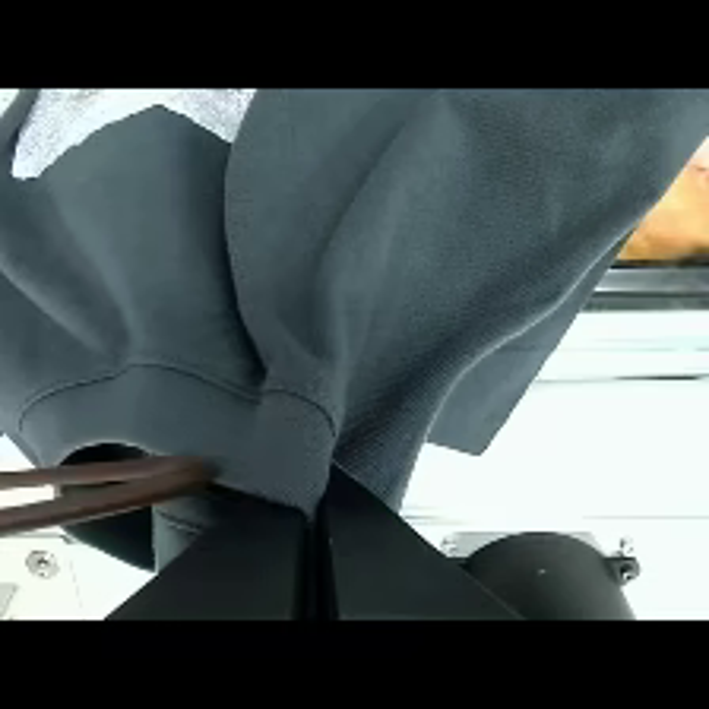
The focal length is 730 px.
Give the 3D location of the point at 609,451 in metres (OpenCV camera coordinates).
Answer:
(0.167, 0.032, 0.404)

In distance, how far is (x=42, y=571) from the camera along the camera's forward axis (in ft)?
1.492

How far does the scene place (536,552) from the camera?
406 mm

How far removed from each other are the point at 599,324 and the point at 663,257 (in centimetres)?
4.2

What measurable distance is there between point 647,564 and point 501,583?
0.106 meters

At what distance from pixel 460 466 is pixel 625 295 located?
125mm

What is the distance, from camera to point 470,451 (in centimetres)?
40.3

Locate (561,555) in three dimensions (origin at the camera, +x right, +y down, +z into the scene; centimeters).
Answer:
(14.1, 9.0, 40.3)

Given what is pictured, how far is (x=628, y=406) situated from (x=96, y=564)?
0.325 metres

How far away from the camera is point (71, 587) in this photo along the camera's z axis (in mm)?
461

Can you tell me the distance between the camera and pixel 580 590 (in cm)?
37.6

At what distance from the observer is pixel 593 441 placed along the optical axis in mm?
402

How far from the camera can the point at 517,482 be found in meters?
0.414

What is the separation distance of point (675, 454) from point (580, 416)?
5.9 centimetres

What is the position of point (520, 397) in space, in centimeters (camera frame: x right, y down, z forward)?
(11.3, 0.2, 38.6)

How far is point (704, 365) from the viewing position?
0.379m

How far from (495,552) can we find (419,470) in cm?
6.4

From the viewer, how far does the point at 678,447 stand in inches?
15.78
